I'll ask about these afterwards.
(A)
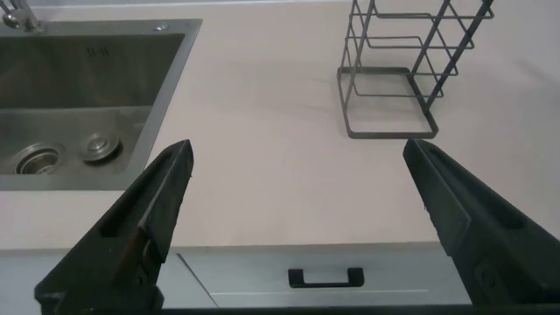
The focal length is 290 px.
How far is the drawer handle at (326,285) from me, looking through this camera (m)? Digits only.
0.42
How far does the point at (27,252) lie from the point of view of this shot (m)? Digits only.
0.30
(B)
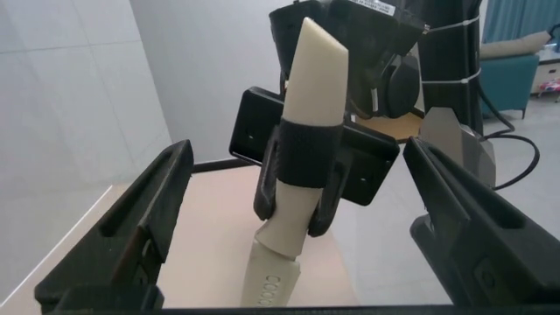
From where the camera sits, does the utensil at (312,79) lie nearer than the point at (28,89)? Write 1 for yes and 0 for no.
1
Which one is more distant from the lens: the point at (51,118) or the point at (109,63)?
point at (109,63)
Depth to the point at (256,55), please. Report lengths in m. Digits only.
2.02
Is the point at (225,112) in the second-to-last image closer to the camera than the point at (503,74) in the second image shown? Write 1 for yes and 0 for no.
1
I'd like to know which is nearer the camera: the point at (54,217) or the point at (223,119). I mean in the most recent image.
point at (54,217)
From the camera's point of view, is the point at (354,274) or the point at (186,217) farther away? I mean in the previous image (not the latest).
point at (354,274)
